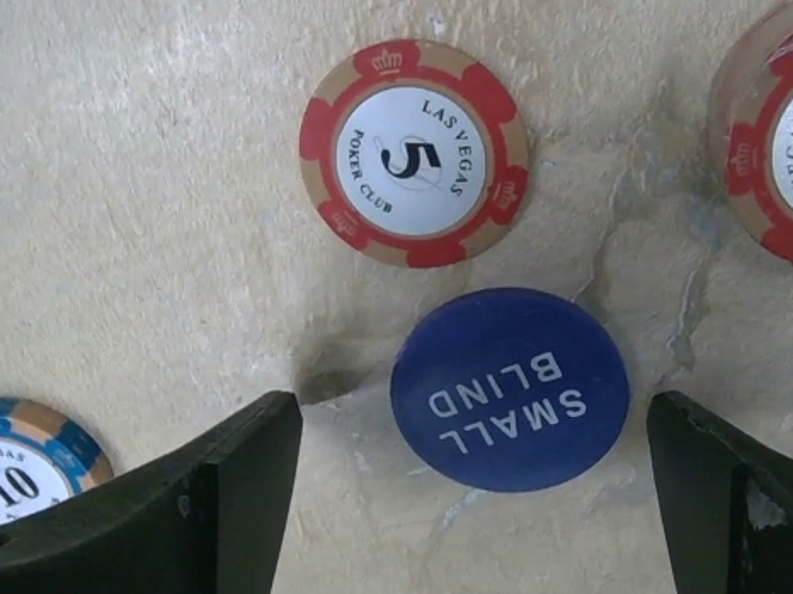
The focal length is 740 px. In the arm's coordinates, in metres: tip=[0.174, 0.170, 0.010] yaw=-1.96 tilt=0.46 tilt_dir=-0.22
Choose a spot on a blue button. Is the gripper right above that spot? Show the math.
Blue button: pixel (511, 378)
Going straight down, the gripper lands at: (473, 407)
Offset right in the image ≈ 0.008 m
Offset up in the image ≈ 0.007 m
Image right, in the arm's axes = (cos(yaw), sin(yaw)) = (cos(-1.96), sin(-1.96)) = (-0.379, -0.925)
Image up, in the arm's axes = (-sin(yaw), cos(yaw)) = (0.925, -0.379)
Move = offset right · image right + offset up · image up = 0.008 · (-0.379, -0.925) + 0.007 · (0.925, -0.379) = (0.003, -0.010) m
Target = tip + move = (0.174, 0.170) + (0.003, -0.010) = (0.177, 0.160) m
Length of the move = √(0.003² + (-0.010)²) = 0.010 m
Lined up (within 0.02 m)? 0.010 < 0.02, so yes
